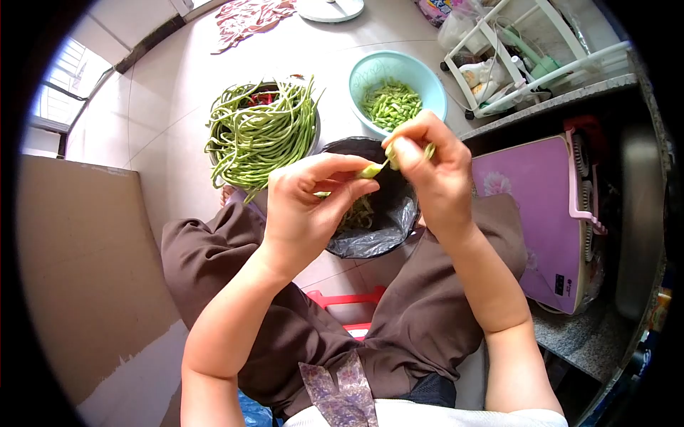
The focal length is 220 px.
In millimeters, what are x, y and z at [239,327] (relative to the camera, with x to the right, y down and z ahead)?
(-112, 110, 186)

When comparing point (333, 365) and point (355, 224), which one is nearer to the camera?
point (333, 365)

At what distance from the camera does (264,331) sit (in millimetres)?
308

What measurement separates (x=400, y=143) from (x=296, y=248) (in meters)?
0.12

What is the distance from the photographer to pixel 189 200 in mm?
672

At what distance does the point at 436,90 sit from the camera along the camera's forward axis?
2.054 feet

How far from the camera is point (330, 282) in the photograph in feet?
2.44

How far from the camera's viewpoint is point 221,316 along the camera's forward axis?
0.18 m

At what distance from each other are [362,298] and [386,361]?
375 mm

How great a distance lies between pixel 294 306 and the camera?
0.45m

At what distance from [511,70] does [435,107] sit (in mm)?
326

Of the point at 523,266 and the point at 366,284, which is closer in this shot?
the point at 523,266

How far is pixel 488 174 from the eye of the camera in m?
0.55

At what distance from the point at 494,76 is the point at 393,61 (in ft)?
1.30

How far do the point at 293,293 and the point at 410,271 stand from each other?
0.26 metres

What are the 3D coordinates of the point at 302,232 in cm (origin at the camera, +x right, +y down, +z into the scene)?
(-3.5, 0.9, 16.4)

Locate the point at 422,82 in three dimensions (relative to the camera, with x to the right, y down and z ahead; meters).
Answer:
(0.269, -0.502, 0.647)

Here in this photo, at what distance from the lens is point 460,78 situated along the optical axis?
0.67 m

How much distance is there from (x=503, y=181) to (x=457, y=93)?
503mm

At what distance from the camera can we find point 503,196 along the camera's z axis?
35.1 cm

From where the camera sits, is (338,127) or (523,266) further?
(338,127)
